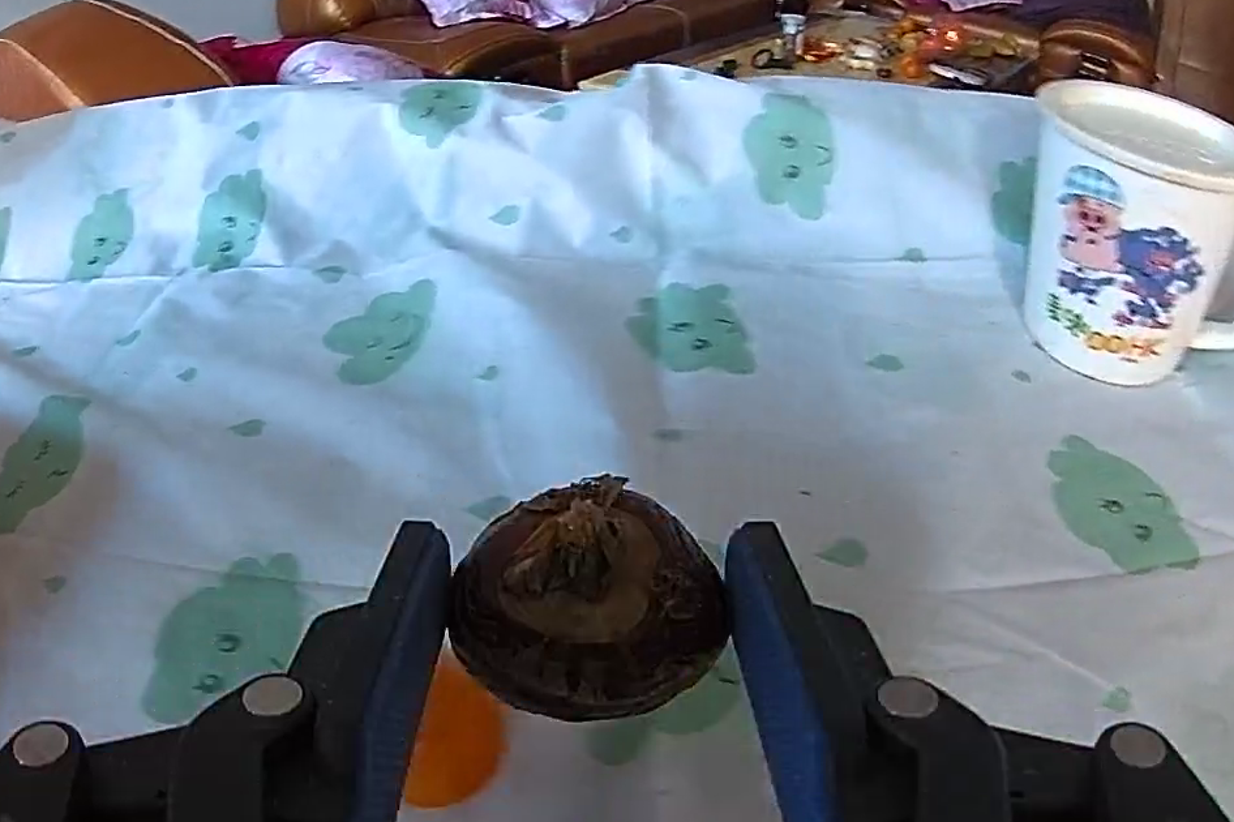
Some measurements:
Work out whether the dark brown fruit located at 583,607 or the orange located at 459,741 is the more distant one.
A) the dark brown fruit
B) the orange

B)

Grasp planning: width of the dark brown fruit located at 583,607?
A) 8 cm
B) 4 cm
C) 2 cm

B)

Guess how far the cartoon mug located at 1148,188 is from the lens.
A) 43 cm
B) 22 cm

B)

